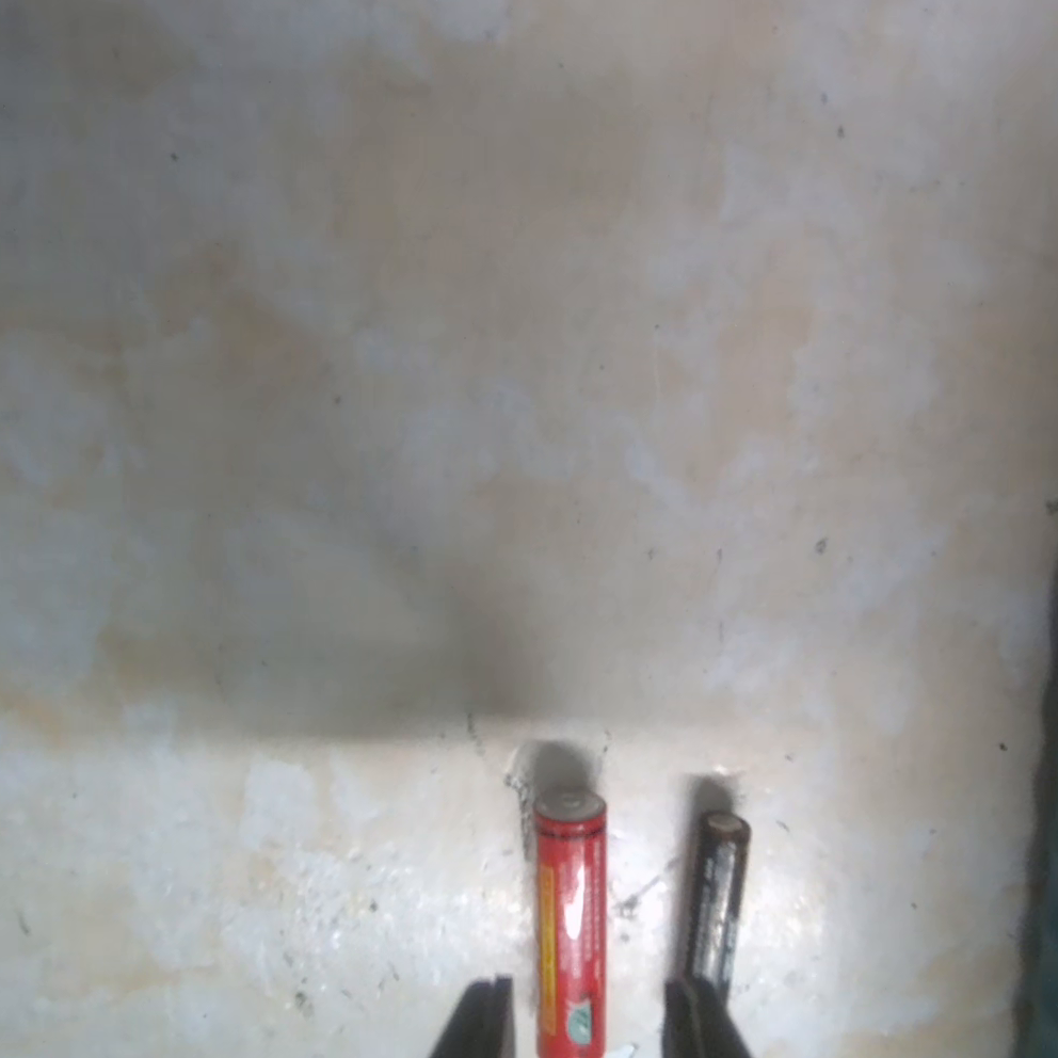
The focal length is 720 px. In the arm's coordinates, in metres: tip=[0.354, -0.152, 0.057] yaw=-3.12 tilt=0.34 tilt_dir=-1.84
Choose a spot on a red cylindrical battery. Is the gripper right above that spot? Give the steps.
Red cylindrical battery: pixel (564, 812)
Where the gripper would land: (591, 893)
Gap right in the picture ~ -0.004 m
Gap up in the picture ~ 0.013 m
Picture right, in the arm's axes = (cos(yaw), sin(yaw)) = (cos(-3.12), sin(-3.12)) = (-1.000, -0.022)
Picture up, in the arm's axes = (-sin(yaw), cos(yaw)) = (0.022, -1.000)
Move = gap right * picture right + gap up * picture up = -0.004 * (-1.000, -0.022) + 0.013 * (0.022, -1.000) = (0.004, -0.013) m
Goal = tip + move = (0.354, -0.152) + (0.004, -0.013) = (0.358, -0.165) m
Length of the move = sqrt(0.004**2 + (-0.013)**2) = 0.014 m
Lined up (within 0.02 m)? 0.014 < 0.02, so yes
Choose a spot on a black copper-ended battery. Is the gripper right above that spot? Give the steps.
Black copper-ended battery: pixel (721, 830)
Where the gripper would land: (591, 893)
Gap right in the picture ~ 0.024 m
Gap up in the picture ~ 0.008 m
Picture right, in the arm's axes = (cos(yaw), sin(yaw)) = (cos(-3.12), sin(-3.12)) = (-1.000, -0.022)
Picture up, in the arm's axes = (-sin(yaw), cos(yaw)) = (0.022, -1.000)
Move = gap right * picture right + gap up * picture up = 0.024 * (-1.000, -0.022) + 0.008 * (0.022, -1.000) = (-0.024, -0.009) m
Goal = tip + move = (0.354, -0.152) + (-0.024, -0.009) = (0.330, -0.161) m
Length of the move = sqrt((-0.024)**2 + (-0.009)**2) = 0.026 m
Lined up (within 0.02 m)? 0.026 >= 0.02, so no
